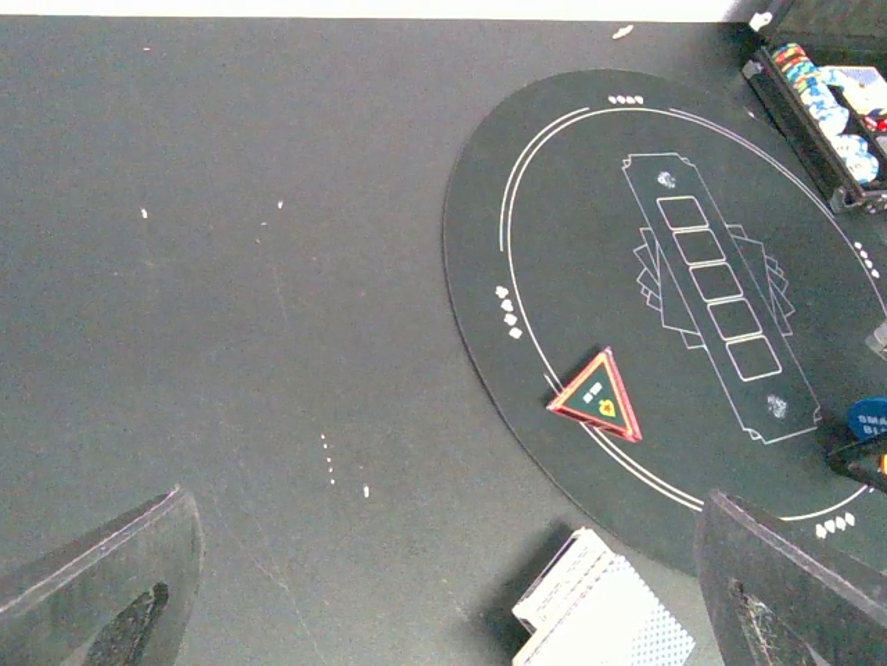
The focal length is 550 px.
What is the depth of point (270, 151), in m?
0.393
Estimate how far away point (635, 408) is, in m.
0.390
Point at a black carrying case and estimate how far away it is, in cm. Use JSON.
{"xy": [839, 31], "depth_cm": 62.2}
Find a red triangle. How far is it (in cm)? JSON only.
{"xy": [596, 401], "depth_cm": 37.8}
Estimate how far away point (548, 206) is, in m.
0.445
